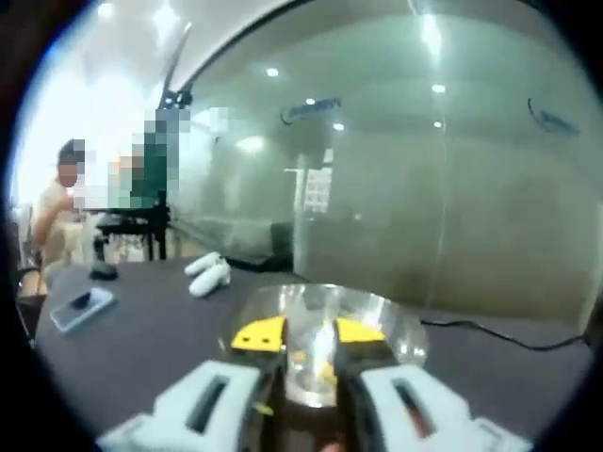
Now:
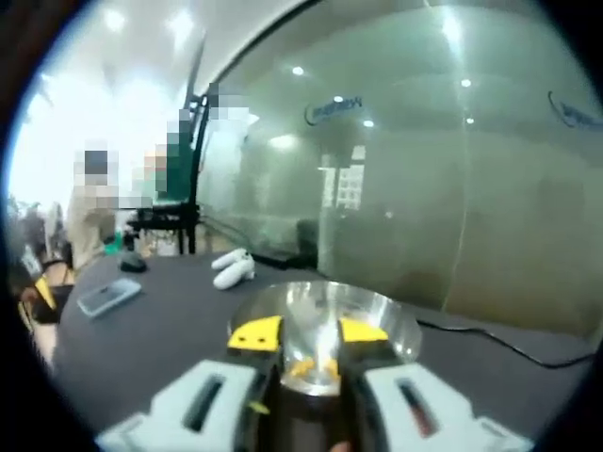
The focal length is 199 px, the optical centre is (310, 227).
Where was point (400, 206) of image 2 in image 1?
[375, 207]
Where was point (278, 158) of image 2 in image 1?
[248, 160]
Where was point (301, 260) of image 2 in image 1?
[275, 263]
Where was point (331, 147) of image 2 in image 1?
[306, 147]
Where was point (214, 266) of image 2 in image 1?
[188, 271]
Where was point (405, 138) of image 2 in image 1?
[380, 141]
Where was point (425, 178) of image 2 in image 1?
[399, 179]
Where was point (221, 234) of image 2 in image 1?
[191, 238]
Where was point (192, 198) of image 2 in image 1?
[162, 200]
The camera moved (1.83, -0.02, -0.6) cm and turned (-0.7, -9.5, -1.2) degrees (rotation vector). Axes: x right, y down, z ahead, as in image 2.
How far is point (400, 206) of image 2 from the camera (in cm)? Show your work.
Match in image 1: (375, 207)
Lens distortion: too large to triangulate
Estimated depth ≈ 45.2 cm
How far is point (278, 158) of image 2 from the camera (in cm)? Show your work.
Match in image 1: (248, 160)
Lens distortion: small
With the camera's turn undone = (248, 160) rotated by (0.7, 9.5, 1.2) degrees = (284, 159)
Disparity in x = 284 - 278 = 6 px, too small to triangulate
Estimated depth ≈ 78.3 cm
